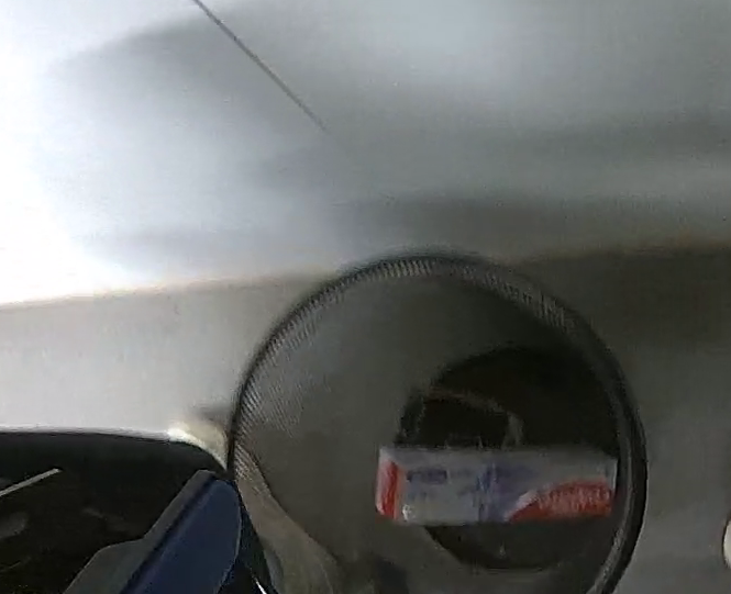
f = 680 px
bin (x, y): (438, 474)
carton (x, y): (491, 486)
